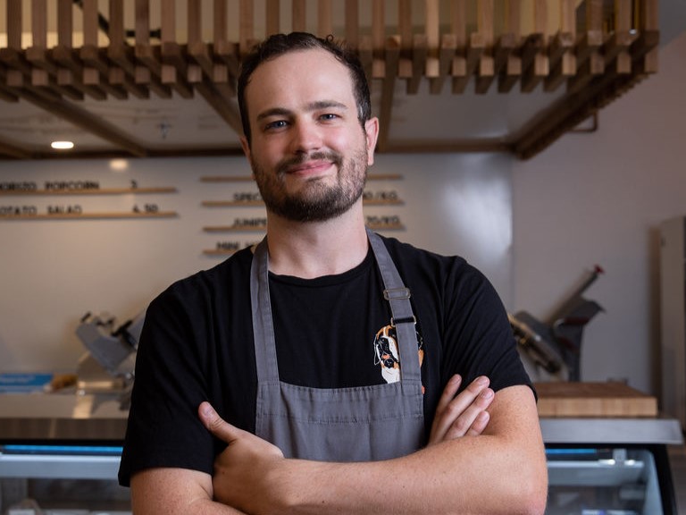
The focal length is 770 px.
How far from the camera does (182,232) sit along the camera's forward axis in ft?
16.6

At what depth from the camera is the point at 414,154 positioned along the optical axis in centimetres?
500

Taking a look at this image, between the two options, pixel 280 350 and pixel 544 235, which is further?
pixel 544 235

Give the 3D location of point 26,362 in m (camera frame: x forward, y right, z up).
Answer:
(5.06, -2.12, -0.70)

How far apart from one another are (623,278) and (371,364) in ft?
13.9

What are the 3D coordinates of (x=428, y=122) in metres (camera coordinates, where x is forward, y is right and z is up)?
(4.04, 0.44, 0.70)

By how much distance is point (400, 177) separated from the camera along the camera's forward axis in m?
5.00

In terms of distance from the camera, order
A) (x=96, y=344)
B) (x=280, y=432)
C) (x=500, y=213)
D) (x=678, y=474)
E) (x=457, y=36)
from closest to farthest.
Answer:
(x=280, y=432), (x=678, y=474), (x=457, y=36), (x=96, y=344), (x=500, y=213)

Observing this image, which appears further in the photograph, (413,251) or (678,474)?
(678,474)

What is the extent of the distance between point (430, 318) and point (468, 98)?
228cm

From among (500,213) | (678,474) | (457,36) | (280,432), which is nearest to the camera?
(280,432)

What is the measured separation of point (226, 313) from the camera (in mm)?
1298

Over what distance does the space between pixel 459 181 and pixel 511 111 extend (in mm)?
1287

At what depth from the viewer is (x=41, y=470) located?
2.34 m

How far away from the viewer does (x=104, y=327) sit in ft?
15.4

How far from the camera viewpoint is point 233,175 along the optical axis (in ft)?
16.5

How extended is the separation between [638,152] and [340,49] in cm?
422

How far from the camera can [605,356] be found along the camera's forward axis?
5128 mm

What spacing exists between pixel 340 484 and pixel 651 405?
59.0 inches

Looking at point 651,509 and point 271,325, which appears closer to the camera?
point 271,325

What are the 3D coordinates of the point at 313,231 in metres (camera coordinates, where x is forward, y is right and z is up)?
(1.30, -0.05, 0.04)

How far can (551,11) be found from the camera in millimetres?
2942

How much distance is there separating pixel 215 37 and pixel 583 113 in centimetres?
176
